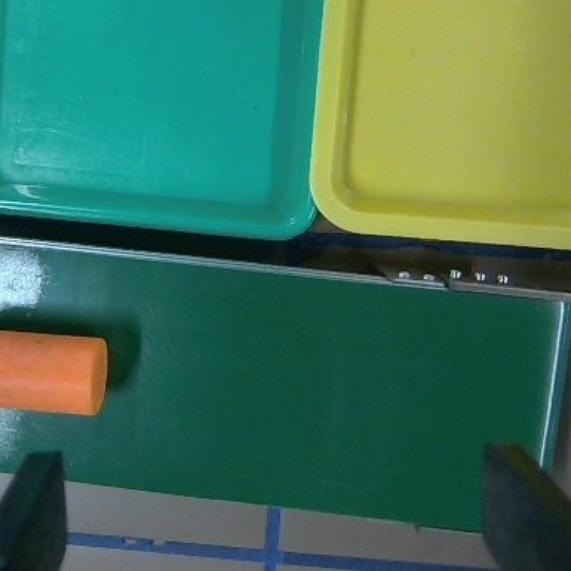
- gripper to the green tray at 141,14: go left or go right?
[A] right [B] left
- [B]
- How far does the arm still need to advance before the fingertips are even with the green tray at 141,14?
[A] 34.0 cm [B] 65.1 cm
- [A]
